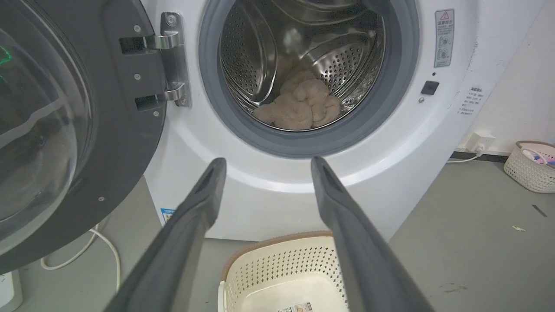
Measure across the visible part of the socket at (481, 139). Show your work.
Real size ≈ 11.2 cm
Edges: (473, 151), (486, 132)
Apparent size = √((486 − 473)² + (151 − 132)²) = 23 px
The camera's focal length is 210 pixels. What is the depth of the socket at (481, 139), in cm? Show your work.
Distance from the camera = focal length × real size / apparent size = 210 × 11.2 / 23 = 102.3 cm
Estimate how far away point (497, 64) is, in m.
0.30
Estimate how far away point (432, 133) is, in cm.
36.7
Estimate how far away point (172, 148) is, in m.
0.40
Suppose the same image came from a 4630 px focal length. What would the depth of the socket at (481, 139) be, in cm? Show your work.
Distance from the camera = focal length × real size / apparent size = 4630 × 11.2 / 23 = 2254.6 cm
